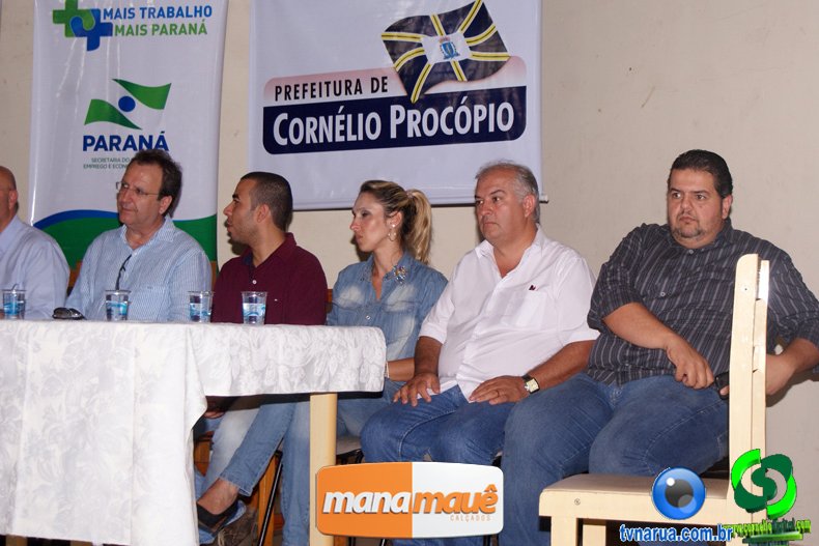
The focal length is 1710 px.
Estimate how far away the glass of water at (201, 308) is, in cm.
485.0
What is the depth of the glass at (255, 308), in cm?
467.0
